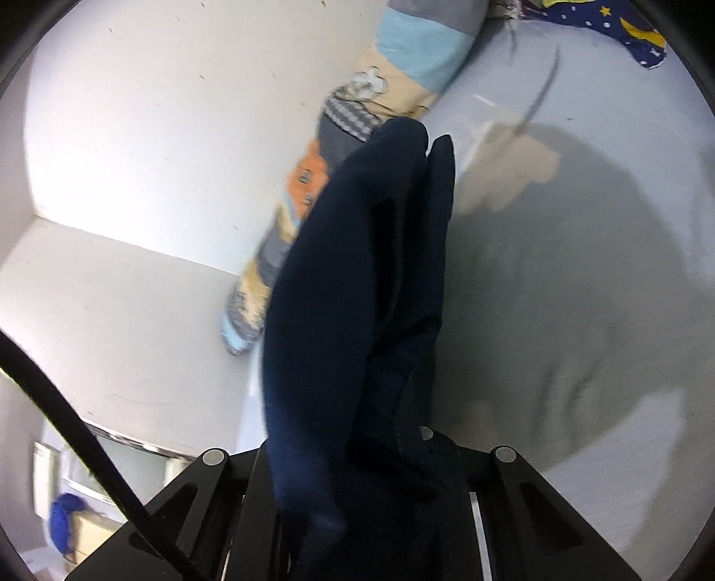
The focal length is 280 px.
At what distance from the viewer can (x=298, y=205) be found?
65.6 cm

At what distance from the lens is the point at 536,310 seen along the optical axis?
0.164 metres

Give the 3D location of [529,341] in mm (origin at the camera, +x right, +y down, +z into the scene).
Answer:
(123, 24, 163)

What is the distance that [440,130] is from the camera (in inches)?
13.20

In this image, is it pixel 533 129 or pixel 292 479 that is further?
pixel 533 129

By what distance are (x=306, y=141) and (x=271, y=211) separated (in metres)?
0.405

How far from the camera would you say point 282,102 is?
821 mm

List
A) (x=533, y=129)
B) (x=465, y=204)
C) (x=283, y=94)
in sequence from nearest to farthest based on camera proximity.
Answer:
(x=533, y=129)
(x=465, y=204)
(x=283, y=94)

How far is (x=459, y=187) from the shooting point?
272mm

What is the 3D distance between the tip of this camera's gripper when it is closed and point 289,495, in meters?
0.079

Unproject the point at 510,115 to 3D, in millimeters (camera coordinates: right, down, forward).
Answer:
(171, -209, 208)

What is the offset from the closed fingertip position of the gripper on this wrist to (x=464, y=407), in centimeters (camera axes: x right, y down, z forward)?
(8.8, 4.3, 6.8)

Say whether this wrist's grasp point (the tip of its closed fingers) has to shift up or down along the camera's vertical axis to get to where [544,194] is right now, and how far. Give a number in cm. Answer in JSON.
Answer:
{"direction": "up", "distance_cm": 12.8}

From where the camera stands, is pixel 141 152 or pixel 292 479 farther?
pixel 141 152

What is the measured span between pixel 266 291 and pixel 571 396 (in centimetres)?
90.9

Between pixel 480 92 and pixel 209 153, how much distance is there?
1.127 metres

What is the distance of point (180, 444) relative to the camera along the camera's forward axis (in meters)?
0.982

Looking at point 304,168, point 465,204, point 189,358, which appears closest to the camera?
point 465,204

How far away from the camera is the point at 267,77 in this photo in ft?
2.379

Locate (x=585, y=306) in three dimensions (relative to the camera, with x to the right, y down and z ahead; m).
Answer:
(0.147, -0.001, 0.129)

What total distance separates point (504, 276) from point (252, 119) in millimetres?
1119

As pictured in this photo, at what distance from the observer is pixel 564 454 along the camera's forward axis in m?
0.112

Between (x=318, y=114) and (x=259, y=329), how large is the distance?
0.901 m

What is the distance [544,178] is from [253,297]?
95.7 centimetres

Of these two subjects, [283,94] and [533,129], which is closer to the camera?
[533,129]

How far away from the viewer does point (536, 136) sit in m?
0.178

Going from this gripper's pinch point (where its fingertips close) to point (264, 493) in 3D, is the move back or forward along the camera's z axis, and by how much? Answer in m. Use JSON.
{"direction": "back", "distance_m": 0.076}
